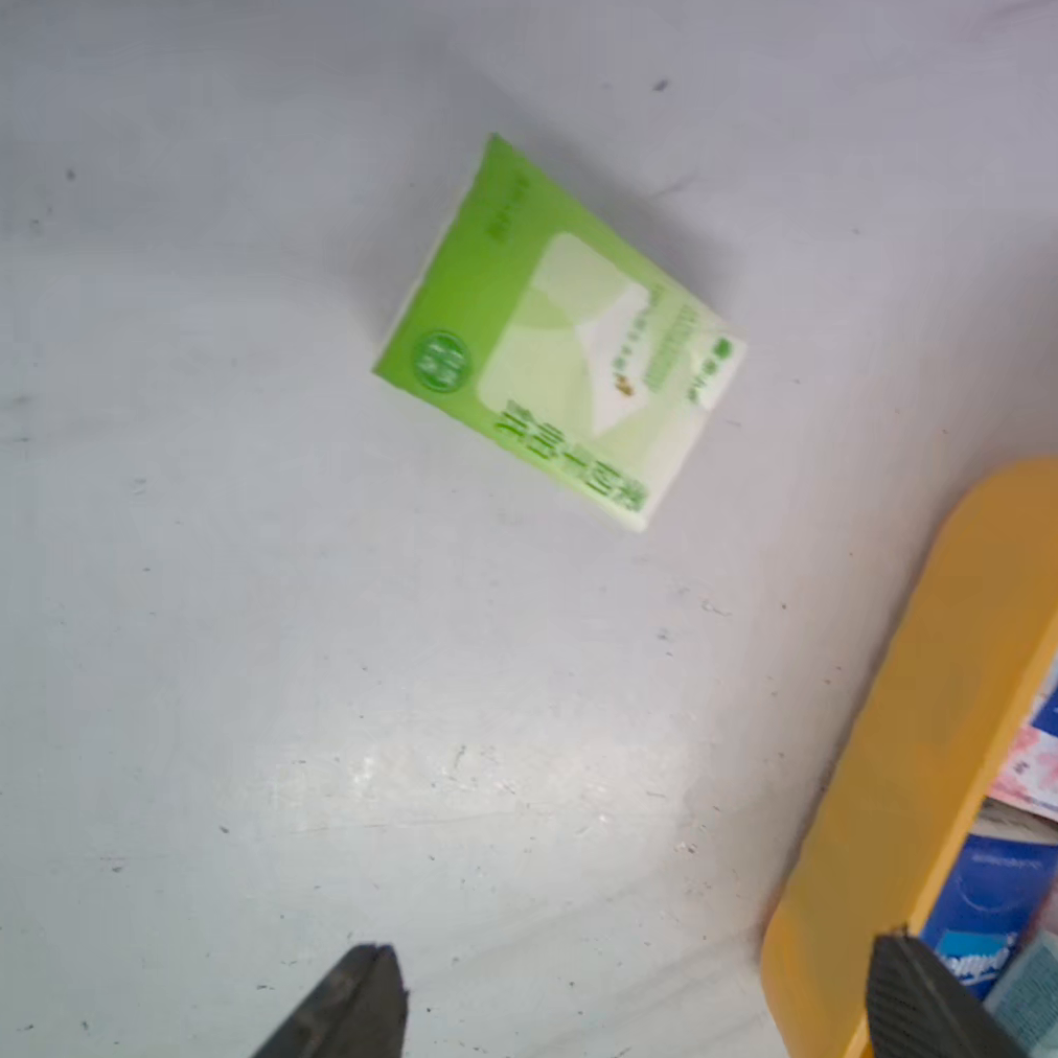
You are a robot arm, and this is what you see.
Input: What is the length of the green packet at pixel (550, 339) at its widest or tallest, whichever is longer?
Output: 2.7 inches
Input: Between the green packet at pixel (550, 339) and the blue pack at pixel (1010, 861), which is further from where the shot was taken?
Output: The blue pack
